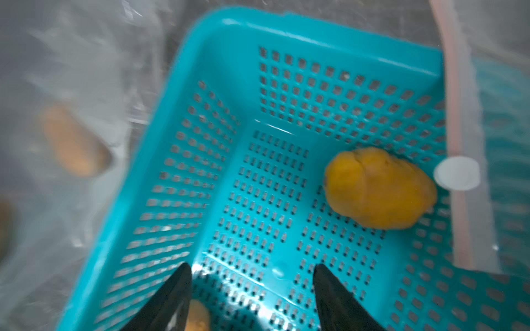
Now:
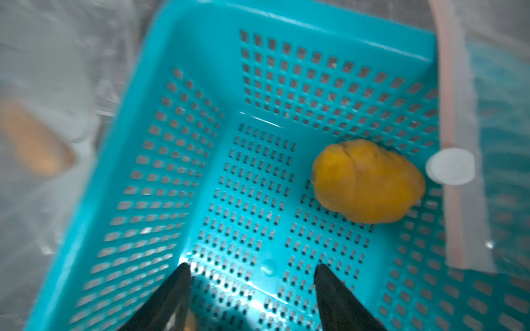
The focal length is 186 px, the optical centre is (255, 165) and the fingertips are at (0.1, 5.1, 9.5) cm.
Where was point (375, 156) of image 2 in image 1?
[385, 164]
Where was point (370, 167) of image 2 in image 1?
[381, 174]
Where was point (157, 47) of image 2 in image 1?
[187, 63]
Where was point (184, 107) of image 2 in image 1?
[206, 115]
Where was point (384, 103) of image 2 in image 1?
[395, 113]
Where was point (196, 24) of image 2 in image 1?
[222, 42]
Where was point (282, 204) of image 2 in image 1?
[294, 208]
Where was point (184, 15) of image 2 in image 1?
[212, 34]
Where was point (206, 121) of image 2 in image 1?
[224, 128]
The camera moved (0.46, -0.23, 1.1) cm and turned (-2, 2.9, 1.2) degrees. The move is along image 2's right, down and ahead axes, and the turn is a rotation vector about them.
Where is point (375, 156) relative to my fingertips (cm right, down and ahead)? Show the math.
Same point in image 1: (385, 164)
Lens distortion: small
Corrected for the turn = (385, 164) rotated by (2, -2.9, -1.2) degrees = (371, 155)
Disparity in x = 371 − 375 = -4 px, too small to triangulate
Depth ≈ 14.2 cm
Right of the camera = (x − centre x) × depth / focal length = (375 − 255) × 14.2 / 186 = 9.2 cm
Down from the camera = (y − centre y) × depth / focal length = (156 − 165) × 14.2 / 186 = -0.7 cm
From the fingertips = (right, down, depth) − fingertips = (9.2, -0.7, 14.2) − (0.1, 5.1, 9.5) = (9.1, -5.8, 4.7) cm
If I closed now, would that point be between the fingertips? no
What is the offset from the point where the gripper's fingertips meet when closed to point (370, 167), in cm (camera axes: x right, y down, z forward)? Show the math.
Same point in image 1: (381, 174)
Lens distortion: small
Corrected for the turn = (381, 174) rotated by (2, -2.9, -1.2) degrees = (368, 165)
Disparity in x = 368 − 370 = -2 px, too small to triangulate
Depth ≈ 13.9 cm
Right of the camera = (x − centre x) × depth / focal length = (370 − 255) × 13.9 / 186 = 8.6 cm
Down from the camera = (y − centre y) × depth / focal length = (167 − 165) × 13.9 / 186 = 0.1 cm
From the fingertips = (right, down, depth) − fingertips = (8.6, 0.1, 13.9) − (0.1, 5.1, 9.5) = (8.5, -5.0, 4.4) cm
If I closed now, would that point be between the fingertips? no
